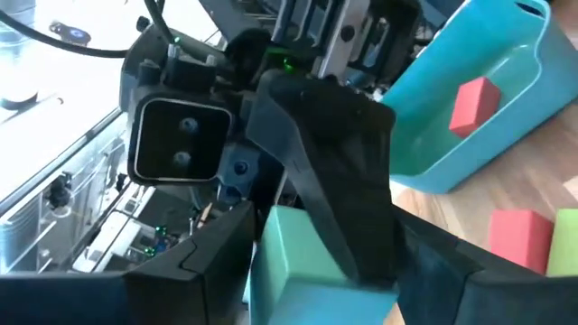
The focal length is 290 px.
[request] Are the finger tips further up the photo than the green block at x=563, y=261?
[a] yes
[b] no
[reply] [a] yes
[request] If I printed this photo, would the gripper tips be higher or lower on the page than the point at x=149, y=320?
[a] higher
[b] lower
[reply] [a] higher
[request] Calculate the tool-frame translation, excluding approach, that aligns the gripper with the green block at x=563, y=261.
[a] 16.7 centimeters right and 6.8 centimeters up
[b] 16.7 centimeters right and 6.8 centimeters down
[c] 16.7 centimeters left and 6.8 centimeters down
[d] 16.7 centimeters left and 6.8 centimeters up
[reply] [b] 16.7 centimeters right and 6.8 centimeters down
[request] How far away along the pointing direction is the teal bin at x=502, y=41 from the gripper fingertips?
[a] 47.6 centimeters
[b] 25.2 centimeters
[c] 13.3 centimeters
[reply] [b] 25.2 centimeters
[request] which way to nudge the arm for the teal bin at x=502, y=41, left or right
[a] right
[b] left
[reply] [a] right
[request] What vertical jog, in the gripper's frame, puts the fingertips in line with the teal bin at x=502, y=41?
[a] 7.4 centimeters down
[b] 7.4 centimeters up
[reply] [b] 7.4 centimeters up
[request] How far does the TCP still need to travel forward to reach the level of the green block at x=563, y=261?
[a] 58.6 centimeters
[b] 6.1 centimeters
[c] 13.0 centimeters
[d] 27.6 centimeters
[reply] [b] 6.1 centimeters
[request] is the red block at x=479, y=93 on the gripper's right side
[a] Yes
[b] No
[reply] [a] Yes
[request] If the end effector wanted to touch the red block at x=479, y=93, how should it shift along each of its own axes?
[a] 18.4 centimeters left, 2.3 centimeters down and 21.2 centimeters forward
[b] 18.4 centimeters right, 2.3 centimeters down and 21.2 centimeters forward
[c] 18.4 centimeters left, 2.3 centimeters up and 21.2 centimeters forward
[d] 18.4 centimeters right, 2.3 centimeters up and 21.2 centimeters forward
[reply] [d] 18.4 centimeters right, 2.3 centimeters up and 21.2 centimeters forward
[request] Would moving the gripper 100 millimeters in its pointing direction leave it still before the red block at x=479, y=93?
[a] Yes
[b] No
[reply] [a] Yes
